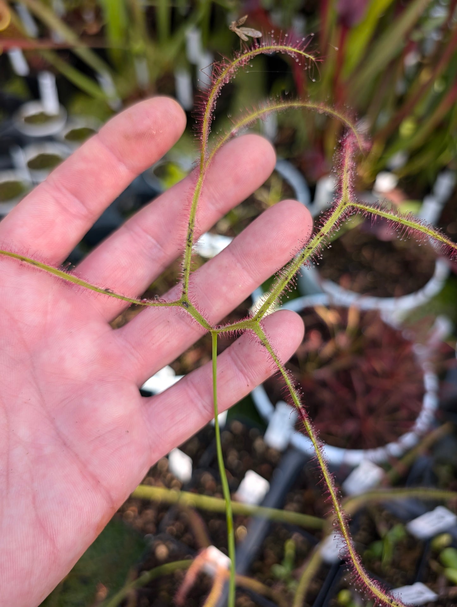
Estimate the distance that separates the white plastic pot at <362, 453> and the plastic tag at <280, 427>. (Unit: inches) 2.2
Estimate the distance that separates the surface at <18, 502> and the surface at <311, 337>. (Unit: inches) 8.9
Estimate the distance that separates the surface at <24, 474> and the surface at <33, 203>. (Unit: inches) 6.3
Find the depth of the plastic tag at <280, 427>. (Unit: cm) 41.1
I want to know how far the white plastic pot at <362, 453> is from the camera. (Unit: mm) 404
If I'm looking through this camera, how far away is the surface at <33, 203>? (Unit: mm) 372
